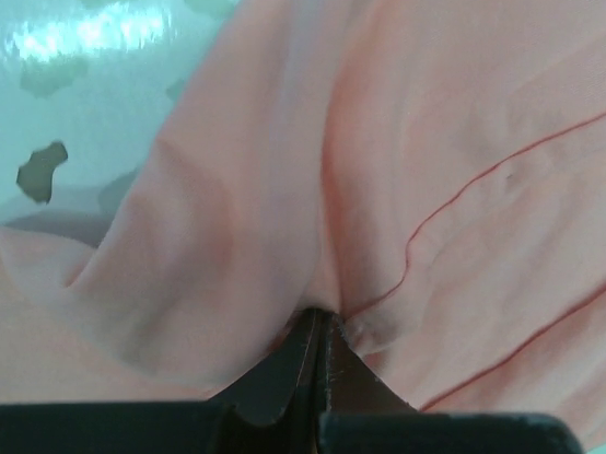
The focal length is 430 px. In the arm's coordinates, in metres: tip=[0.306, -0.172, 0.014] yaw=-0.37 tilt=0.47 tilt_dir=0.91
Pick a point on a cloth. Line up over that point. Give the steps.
Cloth: at (446, 164)
Where the gripper would land: (321, 314)
Gap right in the picture ≈ 0.042 m
Gap up in the picture ≈ 0.052 m
Picture right, in the arm's axes = (cos(yaw), sin(yaw)) = (cos(-0.37), sin(-0.37)) = (0.932, -0.362)
Picture up, in the arm's axes = (-sin(yaw), cos(yaw)) = (0.362, 0.932)
Move = gap right × picture right + gap up × picture up = 0.042 × (0.932, -0.362) + 0.052 × (0.362, 0.932) = (0.058, 0.033) m
New position = tip + move = (0.306, -0.172) + (0.058, 0.033) = (0.364, -0.139) m
Distance to move = √(0.058² + 0.033²) = 0.067 m
Lined up before moving (within 0.02 m)? 0.067 ≥ 0.02, so no
